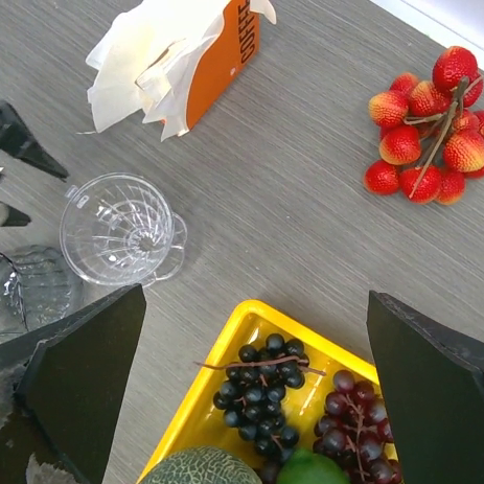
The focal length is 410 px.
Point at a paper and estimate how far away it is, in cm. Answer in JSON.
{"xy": [146, 58], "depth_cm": 36.6}
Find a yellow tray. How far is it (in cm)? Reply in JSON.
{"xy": [198, 425], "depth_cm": 39.6}
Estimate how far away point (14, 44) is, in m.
0.500
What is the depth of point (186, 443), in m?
0.380
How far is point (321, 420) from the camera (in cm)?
37.5
